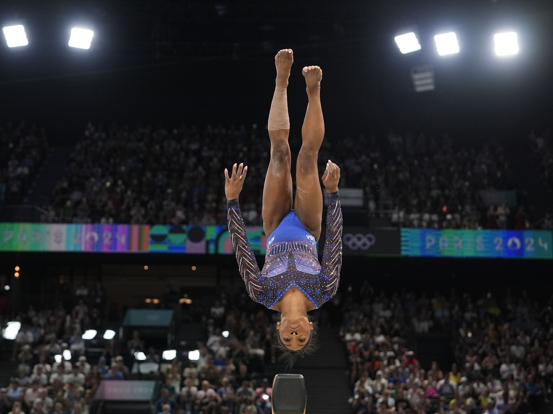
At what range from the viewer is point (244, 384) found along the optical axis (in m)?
12.8

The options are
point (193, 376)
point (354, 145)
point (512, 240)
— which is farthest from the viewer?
point (354, 145)

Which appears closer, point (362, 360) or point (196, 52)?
point (362, 360)

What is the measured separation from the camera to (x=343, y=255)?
58.1 feet

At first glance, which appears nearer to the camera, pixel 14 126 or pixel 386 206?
pixel 386 206

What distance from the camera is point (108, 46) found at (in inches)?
669

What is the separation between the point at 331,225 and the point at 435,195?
43.9ft

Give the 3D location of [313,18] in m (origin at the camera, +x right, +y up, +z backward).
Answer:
(0.92, 4.70, -16.69)

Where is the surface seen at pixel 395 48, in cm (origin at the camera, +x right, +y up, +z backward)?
(330, 440, -1855)

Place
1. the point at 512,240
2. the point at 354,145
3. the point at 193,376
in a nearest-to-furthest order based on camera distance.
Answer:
the point at 193,376 < the point at 512,240 < the point at 354,145

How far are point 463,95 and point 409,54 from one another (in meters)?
5.44

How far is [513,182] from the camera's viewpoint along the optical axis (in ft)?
63.2

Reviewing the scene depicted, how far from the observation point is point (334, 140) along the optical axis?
22435 mm

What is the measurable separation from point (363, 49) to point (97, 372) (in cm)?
1070

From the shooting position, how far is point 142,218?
17383 millimetres

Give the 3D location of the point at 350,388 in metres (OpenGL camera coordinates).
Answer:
(1.66, -4.09, -15.01)

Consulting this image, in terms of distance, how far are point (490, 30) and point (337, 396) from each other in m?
8.61

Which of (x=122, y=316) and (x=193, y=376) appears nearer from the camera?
(x=193, y=376)

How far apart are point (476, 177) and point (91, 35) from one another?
11509 millimetres

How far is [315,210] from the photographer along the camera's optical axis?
6.43m

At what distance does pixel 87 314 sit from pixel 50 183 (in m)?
5.18

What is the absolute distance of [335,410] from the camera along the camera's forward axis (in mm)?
14462

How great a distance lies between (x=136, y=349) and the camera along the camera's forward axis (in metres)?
14.8
